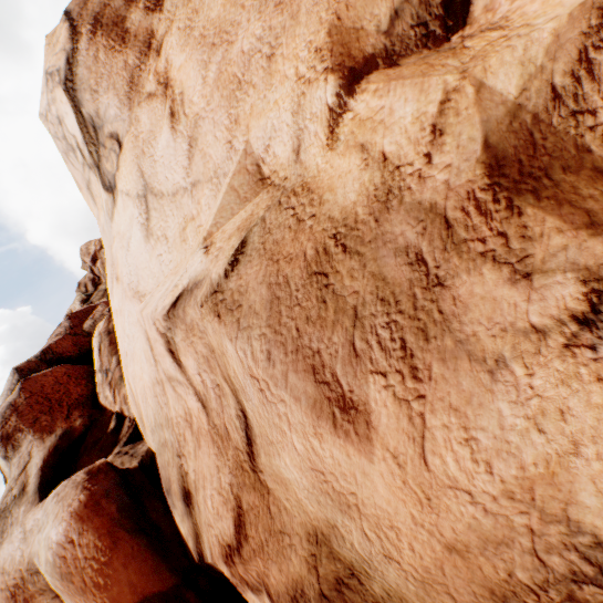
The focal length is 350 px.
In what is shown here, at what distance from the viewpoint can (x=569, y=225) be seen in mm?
2010

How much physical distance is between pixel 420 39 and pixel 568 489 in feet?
11.5

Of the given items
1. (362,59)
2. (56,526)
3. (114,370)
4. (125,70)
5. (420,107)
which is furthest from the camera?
(114,370)

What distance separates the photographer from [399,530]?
2.43m

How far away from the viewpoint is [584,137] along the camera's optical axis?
2.21m

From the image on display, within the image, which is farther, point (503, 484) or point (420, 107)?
point (420, 107)

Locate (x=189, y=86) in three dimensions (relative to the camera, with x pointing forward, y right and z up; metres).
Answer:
(4.97, -1.49, 2.85)

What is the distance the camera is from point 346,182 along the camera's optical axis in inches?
120

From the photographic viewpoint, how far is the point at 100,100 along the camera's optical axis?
7.09 metres

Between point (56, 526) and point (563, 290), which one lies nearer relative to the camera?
point (563, 290)

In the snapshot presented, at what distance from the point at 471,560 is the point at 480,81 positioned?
10.5 feet

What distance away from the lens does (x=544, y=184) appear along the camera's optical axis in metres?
2.20

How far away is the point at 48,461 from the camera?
8174 mm

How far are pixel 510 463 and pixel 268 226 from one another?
2.68 metres

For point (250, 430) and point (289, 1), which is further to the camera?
point (289, 1)

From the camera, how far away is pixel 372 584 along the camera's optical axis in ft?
9.29

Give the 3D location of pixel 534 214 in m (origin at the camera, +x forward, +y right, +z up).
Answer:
(2.11, 1.40, 0.52)

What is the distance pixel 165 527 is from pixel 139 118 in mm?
6500

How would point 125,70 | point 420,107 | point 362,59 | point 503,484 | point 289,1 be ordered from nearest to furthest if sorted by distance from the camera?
point 503,484 → point 420,107 → point 362,59 → point 289,1 → point 125,70

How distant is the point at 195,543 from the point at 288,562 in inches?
67.3

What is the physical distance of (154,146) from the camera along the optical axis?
18.7ft

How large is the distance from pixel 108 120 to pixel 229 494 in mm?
6889

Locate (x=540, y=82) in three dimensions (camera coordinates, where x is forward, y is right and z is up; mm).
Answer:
(2297, 1529, 1391)
